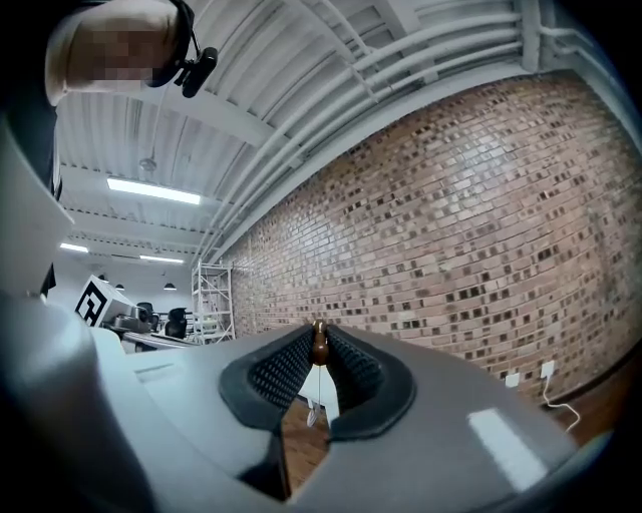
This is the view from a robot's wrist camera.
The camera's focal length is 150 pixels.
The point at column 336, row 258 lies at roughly 4 feet from the camera.
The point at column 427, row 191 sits 3 feet from the camera.
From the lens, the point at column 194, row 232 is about 10 feet away.
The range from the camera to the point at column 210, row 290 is 8 feet.
